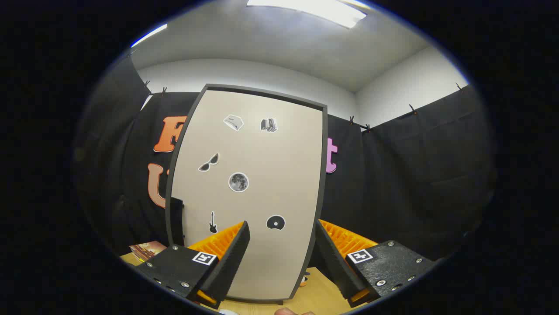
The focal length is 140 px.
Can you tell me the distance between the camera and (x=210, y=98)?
327 millimetres

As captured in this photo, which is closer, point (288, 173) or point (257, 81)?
point (288, 173)

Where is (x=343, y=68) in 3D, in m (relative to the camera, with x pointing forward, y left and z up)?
(1.276, -0.747, 1.355)

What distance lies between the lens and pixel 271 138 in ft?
1.145

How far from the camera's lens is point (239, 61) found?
1.273m

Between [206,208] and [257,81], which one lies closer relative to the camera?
[206,208]

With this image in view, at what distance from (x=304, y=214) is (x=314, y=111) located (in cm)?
33.2

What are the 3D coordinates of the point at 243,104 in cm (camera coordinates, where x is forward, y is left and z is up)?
(34.9, 11.0, 18.3)

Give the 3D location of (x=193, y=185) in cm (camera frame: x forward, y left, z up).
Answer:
(27.8, 20.6, -5.9)

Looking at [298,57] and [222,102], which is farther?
[298,57]

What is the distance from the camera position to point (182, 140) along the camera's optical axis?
0.289 metres

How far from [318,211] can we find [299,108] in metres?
0.332

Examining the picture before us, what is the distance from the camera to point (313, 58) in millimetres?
1236

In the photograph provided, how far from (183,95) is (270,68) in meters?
1.089

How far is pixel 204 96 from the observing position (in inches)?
12.73

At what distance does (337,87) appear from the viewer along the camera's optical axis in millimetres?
1608

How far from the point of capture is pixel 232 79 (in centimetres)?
119.4

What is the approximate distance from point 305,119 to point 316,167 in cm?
15.9

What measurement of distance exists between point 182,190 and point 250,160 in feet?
0.616

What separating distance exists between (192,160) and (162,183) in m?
0.756

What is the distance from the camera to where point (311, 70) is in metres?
1.439
